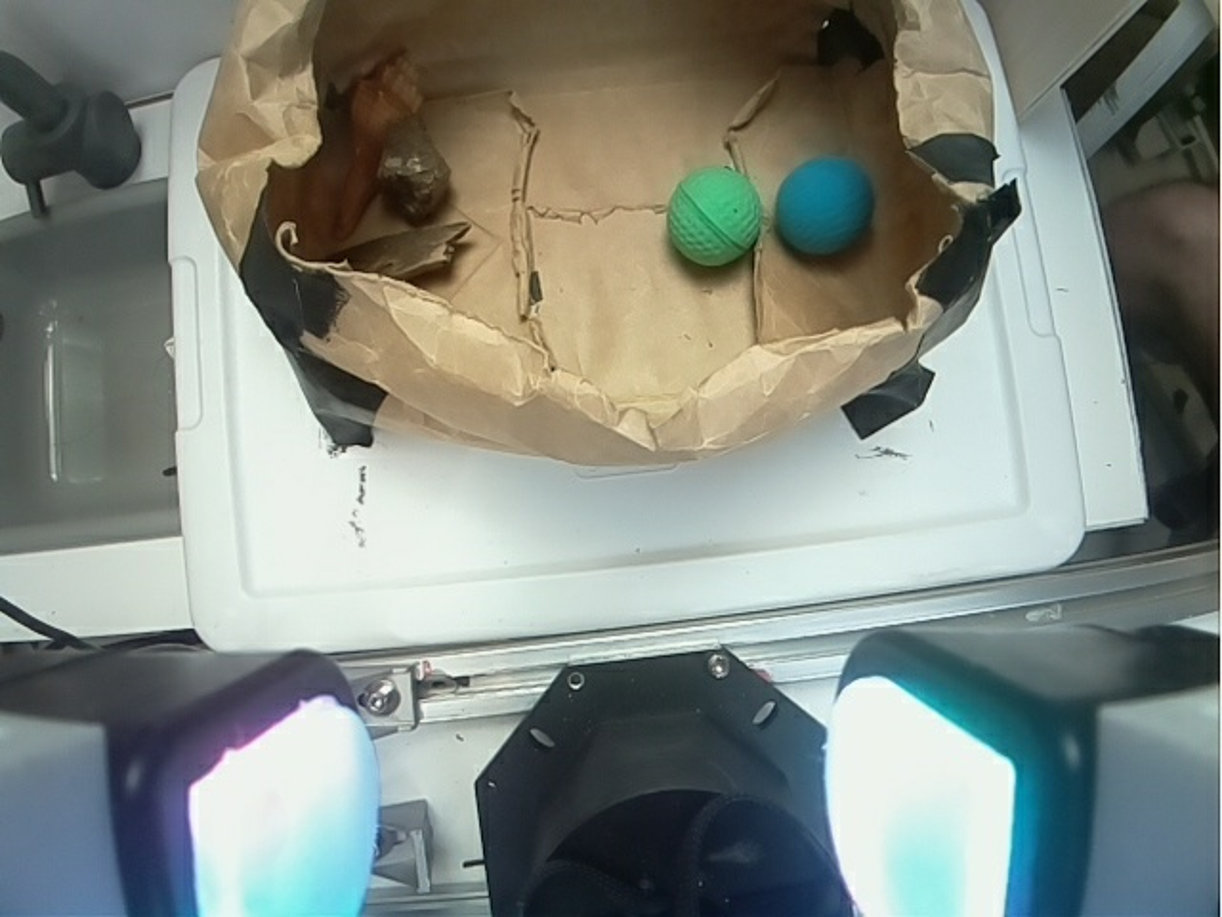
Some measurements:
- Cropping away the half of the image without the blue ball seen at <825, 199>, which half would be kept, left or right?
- right
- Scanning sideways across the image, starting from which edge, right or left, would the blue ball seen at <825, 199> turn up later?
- left
